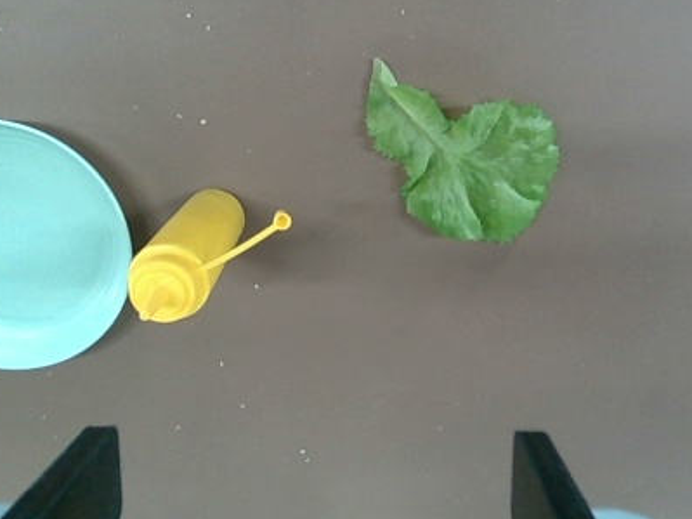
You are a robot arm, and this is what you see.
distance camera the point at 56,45 48.3 cm
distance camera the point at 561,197 52.1 cm
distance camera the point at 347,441 59.7 cm
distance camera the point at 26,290 54.3 cm
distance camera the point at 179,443 59.9 cm
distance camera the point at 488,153 49.9 cm
